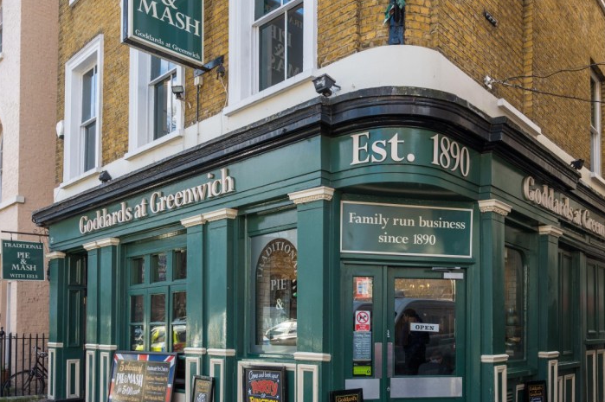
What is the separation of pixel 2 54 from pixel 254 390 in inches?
495

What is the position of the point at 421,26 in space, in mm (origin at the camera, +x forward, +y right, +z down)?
(7198, 1272, -1870)

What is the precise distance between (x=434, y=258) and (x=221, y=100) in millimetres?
3633

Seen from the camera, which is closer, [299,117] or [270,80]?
[299,117]

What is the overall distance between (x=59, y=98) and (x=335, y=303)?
29.7 ft

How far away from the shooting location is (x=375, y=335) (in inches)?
284

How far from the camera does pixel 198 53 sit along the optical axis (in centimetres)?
907

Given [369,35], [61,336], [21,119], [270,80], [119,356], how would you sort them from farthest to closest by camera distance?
1. [21,119]
2. [61,336]
3. [119,356]
4. [270,80]
5. [369,35]

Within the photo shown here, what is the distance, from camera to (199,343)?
8763 mm

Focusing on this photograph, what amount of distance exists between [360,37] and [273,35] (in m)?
1.75

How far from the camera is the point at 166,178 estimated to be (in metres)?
9.64

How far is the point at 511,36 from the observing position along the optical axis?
30.4 feet

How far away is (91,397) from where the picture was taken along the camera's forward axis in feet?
37.2

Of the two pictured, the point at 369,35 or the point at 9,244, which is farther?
the point at 9,244

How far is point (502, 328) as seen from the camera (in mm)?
7544

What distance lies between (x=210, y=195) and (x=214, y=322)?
162 centimetres

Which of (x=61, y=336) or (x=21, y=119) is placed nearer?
(x=61, y=336)

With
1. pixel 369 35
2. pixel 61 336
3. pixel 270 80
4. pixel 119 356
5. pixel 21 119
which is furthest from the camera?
pixel 21 119

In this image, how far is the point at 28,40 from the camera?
52.4ft

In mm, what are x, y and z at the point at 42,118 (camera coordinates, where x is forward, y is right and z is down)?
(15959, -6011, -1897)

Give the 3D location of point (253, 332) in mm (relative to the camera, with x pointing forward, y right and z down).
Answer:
(8289, -610, 1631)

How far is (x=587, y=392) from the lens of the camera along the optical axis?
1080cm

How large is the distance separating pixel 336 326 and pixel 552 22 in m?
6.38
